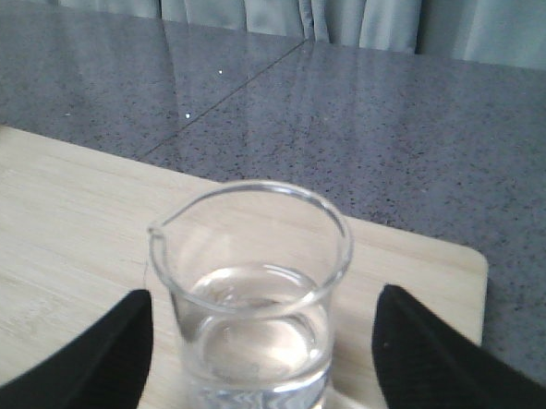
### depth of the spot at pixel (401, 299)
4.2 inches

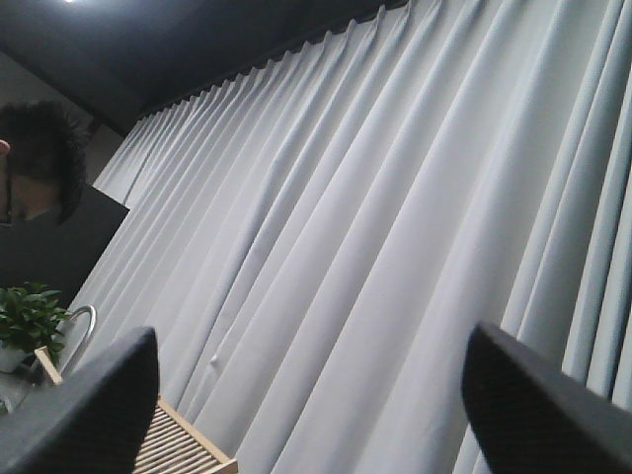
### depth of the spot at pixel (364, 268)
41.5 inches

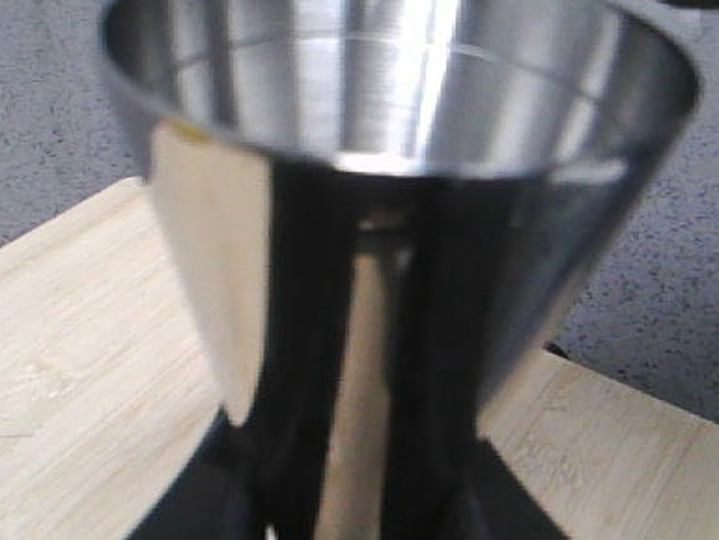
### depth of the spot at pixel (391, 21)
4.1 inches

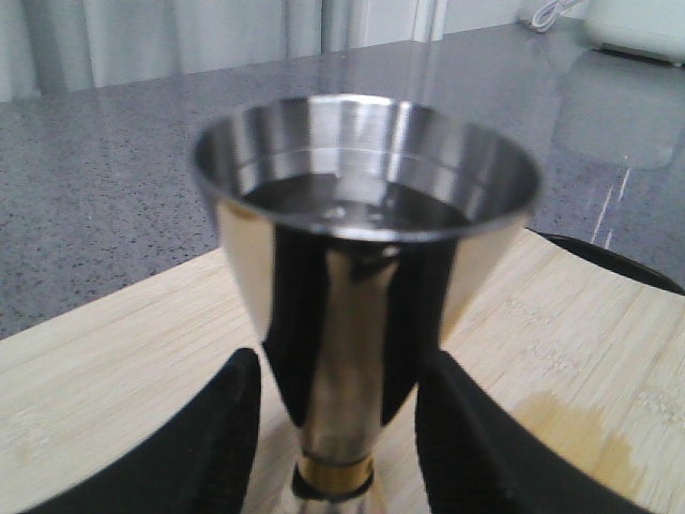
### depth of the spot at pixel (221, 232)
2.6 inches

